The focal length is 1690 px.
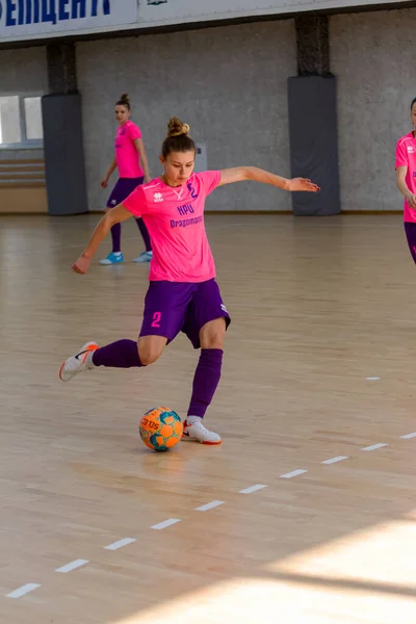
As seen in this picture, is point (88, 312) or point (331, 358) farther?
point (88, 312)

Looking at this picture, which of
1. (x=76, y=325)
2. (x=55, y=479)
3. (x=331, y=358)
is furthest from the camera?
(x=76, y=325)

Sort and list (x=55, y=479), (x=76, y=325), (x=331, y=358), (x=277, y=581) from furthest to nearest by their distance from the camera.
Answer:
1. (x=76, y=325)
2. (x=331, y=358)
3. (x=55, y=479)
4. (x=277, y=581)

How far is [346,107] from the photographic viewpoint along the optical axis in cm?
2734

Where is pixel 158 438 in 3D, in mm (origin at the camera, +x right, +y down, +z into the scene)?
(-227, 581, 7764)

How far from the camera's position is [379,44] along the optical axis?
86.2 ft

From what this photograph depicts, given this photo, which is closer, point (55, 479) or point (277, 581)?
point (277, 581)

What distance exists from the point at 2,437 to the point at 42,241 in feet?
54.5

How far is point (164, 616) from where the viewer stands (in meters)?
4.91

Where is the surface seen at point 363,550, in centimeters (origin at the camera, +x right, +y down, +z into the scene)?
(52, 80, 566)

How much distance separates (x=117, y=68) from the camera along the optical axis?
3130cm

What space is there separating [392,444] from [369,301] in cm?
659

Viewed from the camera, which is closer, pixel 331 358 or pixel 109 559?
pixel 109 559

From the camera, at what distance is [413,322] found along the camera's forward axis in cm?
1249

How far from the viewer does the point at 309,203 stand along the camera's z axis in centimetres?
2766

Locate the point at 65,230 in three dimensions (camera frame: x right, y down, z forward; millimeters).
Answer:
(-2329, -1330, 27512)

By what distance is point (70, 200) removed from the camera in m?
32.5

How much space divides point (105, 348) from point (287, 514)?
2419 mm

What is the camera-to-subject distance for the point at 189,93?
2994 cm

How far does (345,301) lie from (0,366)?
398 cm

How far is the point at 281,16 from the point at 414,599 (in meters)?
21.8

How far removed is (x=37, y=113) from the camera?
33609 mm

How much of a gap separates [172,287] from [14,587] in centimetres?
280
